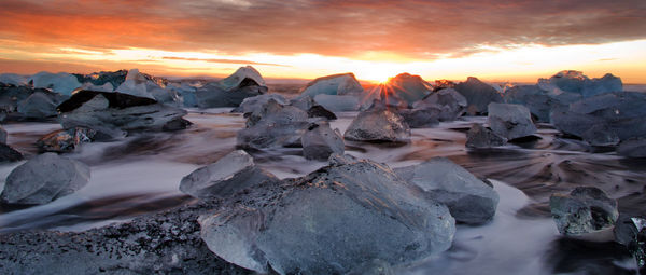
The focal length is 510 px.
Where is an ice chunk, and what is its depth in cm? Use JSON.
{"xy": [453, 189], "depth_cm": 305.5}
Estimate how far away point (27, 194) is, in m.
3.302
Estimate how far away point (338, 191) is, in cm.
250.8
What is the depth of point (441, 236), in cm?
263.0
